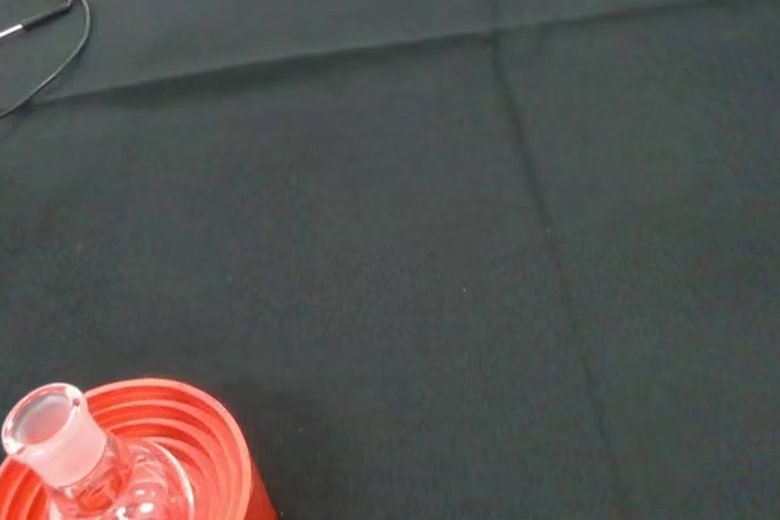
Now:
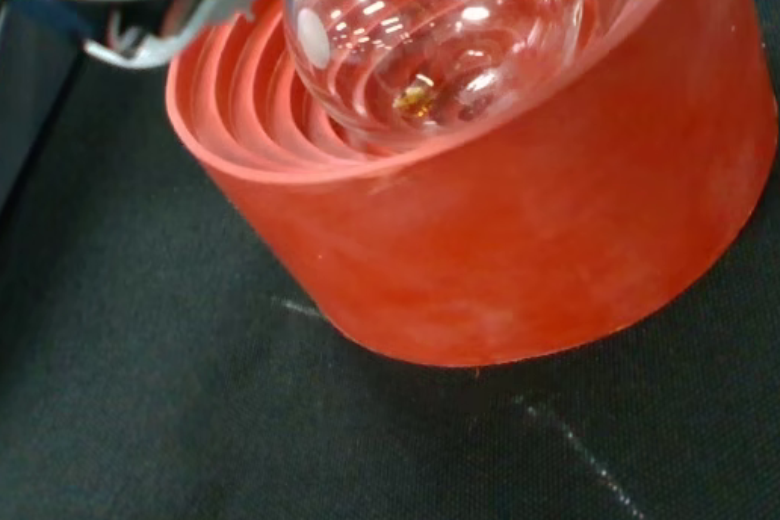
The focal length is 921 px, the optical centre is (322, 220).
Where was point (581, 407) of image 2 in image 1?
out of view
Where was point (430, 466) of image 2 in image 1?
out of view
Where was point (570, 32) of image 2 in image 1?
out of view
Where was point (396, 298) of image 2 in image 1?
out of view
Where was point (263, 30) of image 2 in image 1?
[29, 494]
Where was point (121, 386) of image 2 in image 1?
out of view
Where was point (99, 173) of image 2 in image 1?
out of view
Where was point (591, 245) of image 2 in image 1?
out of view
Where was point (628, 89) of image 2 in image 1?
out of view
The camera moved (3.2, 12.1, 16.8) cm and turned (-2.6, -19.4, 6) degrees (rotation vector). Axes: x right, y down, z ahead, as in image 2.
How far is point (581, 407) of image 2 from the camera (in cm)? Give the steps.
Same point in image 1: out of view, so can't triangulate
Depth by eye ~ 13.9 cm
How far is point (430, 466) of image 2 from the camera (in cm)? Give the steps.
Same point in image 1: out of view, so can't triangulate
Depth by eye ~ 14.5 cm
